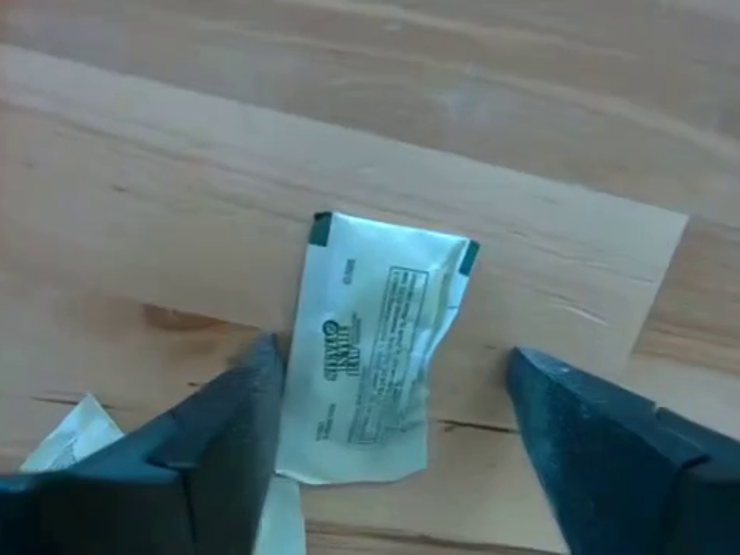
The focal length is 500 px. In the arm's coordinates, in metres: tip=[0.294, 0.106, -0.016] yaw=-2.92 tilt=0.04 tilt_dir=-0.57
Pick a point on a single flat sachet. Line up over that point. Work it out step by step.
Single flat sachet: pixel (372, 330)
Where the gripper would land: (403, 364)
Offset right in the picture ≈ -0.007 m
Offset up in the picture ≈ 0.011 m
Picture right, in the arm's axes = (cos(yaw), sin(yaw)) = (cos(-2.92), sin(-2.92)) = (-0.976, -0.220)
Picture up, in the arm's axes = (-sin(yaw), cos(yaw)) = (0.220, -0.976)
Move = offset right × picture right + offset up × picture up = -0.007 × (-0.976, -0.220) + 0.011 × (0.220, -0.976) = (0.009, -0.009) m
Target = tip + move = (0.294, 0.106) + (0.009, -0.009) = (0.303, 0.097) m
Distance to move = √(0.009² + (-0.009)²) = 0.013 m
Lined up to begin with (within 0.02 m)? 0.013 < 0.02, so yes
